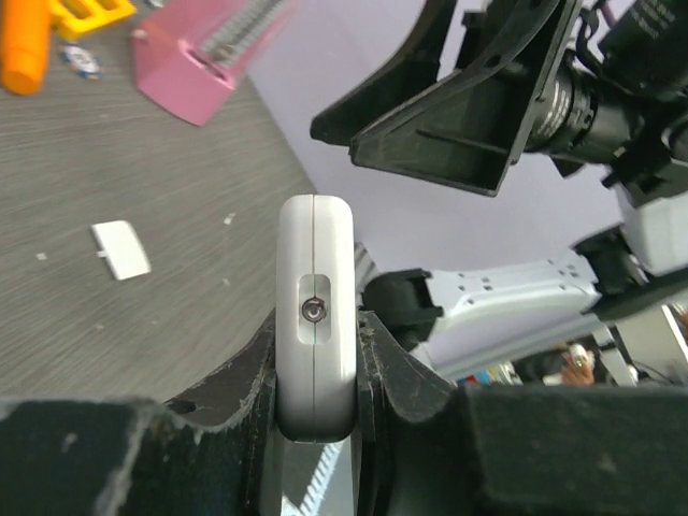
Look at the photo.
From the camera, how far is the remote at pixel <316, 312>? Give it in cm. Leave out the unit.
9.9
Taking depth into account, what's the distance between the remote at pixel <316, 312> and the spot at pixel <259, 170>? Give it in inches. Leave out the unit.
22.7
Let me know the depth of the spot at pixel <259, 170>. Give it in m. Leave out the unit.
0.647
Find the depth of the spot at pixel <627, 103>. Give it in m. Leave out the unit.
0.299
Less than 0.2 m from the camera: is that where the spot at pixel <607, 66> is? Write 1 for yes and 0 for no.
0
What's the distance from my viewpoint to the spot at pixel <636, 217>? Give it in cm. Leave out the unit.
41.7
